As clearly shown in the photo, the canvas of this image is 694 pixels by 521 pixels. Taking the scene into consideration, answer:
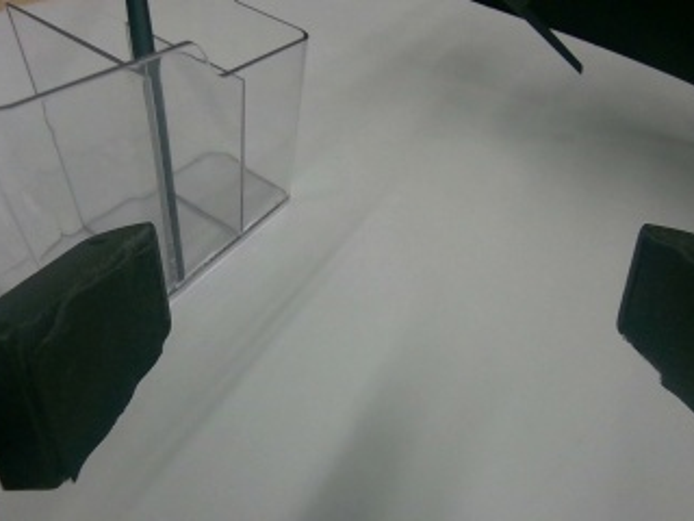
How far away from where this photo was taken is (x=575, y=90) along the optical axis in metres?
0.420

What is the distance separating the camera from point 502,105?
373 millimetres

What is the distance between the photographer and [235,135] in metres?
0.182

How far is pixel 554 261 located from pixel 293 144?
0.152 m

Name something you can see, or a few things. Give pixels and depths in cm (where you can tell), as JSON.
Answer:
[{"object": "dark handle", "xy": [142, 27], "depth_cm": 17.5}, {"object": "clear holder", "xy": [107, 153]}]

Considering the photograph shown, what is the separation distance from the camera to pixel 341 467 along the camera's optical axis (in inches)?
6.40

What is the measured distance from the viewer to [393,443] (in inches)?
6.74

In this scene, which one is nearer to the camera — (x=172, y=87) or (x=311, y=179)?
(x=172, y=87)

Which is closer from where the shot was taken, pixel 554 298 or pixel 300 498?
pixel 300 498

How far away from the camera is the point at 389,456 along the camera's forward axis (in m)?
0.168

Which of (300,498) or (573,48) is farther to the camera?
(573,48)

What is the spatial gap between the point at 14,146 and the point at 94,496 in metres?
0.105

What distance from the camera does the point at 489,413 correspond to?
7.29 inches

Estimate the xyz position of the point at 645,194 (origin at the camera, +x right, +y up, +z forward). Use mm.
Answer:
(207, 46, 317)

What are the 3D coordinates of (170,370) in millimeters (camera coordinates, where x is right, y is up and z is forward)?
(-66, -41, 178)

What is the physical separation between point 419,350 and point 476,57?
0.334 meters

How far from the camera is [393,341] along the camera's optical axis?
0.663ft

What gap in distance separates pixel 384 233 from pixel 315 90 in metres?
0.149
